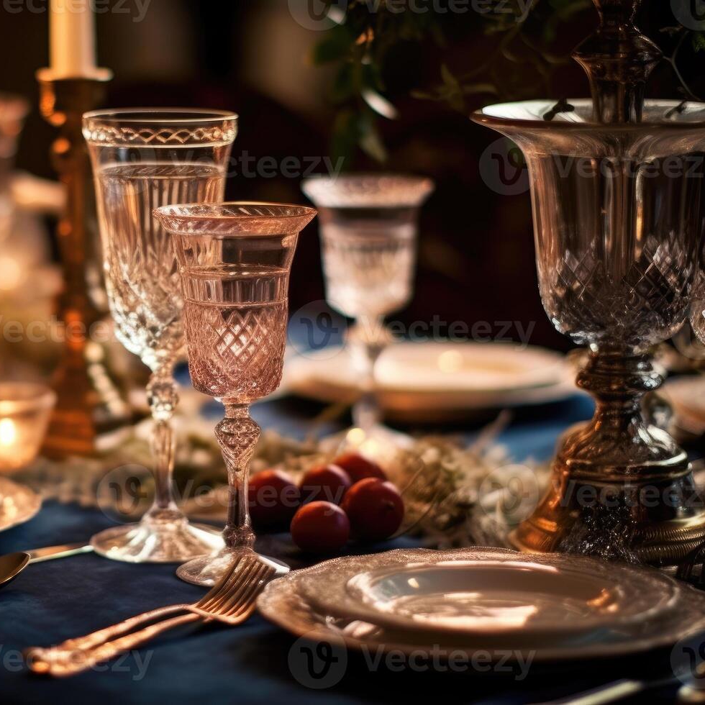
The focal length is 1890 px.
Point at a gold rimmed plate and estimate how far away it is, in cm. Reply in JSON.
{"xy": [442, 644], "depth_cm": 89.4}
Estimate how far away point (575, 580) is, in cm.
94.7
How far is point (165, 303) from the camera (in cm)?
111.3
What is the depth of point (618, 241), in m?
1.030
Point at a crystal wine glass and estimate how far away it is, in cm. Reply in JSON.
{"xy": [153, 283], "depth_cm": 111.2}
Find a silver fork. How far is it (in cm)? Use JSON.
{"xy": [207, 608], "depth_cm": 97.6}
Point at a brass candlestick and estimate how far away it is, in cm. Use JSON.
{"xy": [78, 268], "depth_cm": 135.8}
